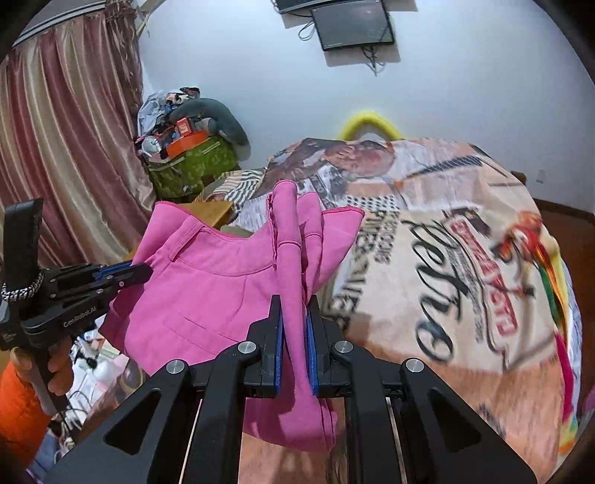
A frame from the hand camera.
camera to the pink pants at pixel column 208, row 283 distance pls 17.6 cm.
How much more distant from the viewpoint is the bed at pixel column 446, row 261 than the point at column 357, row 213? 11.3 cm.
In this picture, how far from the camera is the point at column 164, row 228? 21.8 cm.
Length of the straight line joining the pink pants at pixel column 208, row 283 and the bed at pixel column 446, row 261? 31.5 cm.
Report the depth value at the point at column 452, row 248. 29.6 cm.
